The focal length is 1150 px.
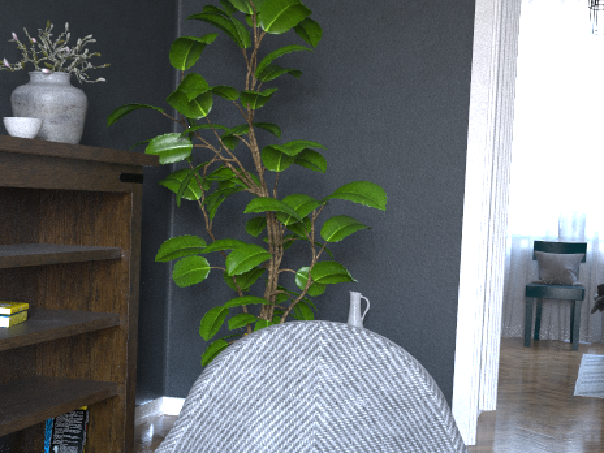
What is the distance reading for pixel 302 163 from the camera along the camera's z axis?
440 centimetres

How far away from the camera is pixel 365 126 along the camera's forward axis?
5.19 metres

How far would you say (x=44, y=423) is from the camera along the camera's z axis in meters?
4.07

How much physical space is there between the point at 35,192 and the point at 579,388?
396 centimetres

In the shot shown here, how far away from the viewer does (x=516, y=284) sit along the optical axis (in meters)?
9.53

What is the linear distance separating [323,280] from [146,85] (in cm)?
149

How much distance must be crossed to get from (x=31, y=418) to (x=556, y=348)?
20.4 feet

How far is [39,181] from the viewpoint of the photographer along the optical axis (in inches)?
128

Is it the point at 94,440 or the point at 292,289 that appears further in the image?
the point at 292,289

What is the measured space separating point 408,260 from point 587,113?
15.3ft

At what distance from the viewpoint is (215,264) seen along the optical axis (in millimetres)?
5373

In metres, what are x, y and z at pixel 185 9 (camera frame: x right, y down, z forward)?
(-0.54, -1.00, 5.40)

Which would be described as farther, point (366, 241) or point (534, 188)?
point (534, 188)

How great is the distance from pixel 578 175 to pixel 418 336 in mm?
4665

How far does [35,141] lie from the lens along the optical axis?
314 centimetres

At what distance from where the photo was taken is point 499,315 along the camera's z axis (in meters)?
5.98

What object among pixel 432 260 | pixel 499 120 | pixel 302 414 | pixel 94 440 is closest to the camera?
pixel 302 414

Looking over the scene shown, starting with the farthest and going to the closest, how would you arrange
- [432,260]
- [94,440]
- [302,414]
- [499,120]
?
[499,120], [432,260], [94,440], [302,414]

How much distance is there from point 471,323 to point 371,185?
4.44 feet

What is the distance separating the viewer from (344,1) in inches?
205

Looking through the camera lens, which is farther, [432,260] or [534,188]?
[534,188]

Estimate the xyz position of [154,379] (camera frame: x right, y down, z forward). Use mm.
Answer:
(-687, 712, 5315)

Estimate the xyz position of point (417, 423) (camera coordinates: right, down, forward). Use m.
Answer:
(0.20, 0.34, 1.98)
